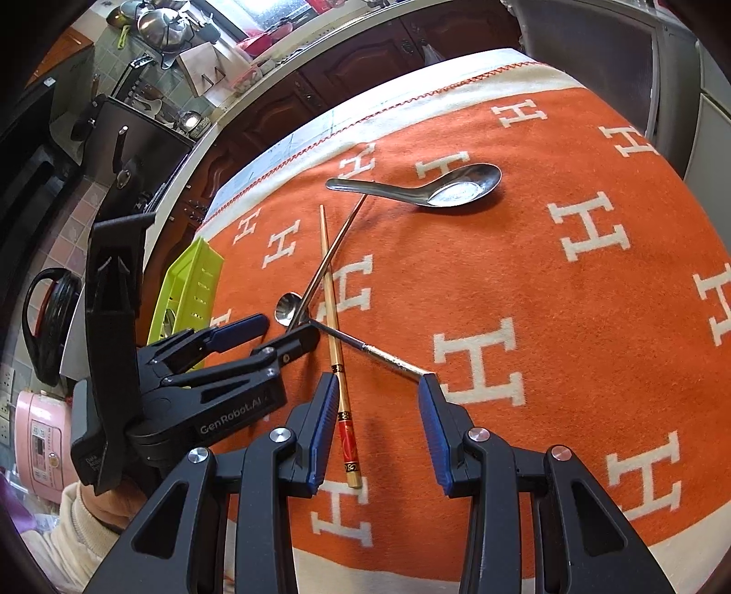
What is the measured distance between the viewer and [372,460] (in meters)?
0.145

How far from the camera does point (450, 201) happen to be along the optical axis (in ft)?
0.592

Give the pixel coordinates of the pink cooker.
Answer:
(39, 439)

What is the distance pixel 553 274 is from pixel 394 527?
0.166 m

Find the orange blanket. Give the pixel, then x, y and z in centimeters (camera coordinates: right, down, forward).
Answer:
(526, 256), at (8.7, -3.4, 14.6)

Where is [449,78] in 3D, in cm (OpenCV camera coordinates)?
(9.9, -32.5, 27.6)

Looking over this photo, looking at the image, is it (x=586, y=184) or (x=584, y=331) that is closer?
(x=584, y=331)

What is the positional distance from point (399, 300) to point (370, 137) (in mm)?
219

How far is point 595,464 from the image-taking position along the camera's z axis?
8.8 centimetres

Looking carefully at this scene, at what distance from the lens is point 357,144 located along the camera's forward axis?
281mm

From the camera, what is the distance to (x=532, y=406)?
4.60 inches

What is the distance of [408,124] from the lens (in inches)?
10.04

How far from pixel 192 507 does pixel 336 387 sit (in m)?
0.073

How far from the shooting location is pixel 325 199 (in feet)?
0.870

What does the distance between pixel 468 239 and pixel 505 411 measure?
0.349 feet

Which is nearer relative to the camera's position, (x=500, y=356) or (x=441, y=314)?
(x=500, y=356)

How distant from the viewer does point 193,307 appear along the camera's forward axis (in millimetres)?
277

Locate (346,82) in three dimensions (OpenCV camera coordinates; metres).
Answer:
(-0.104, -0.768, 0.692)
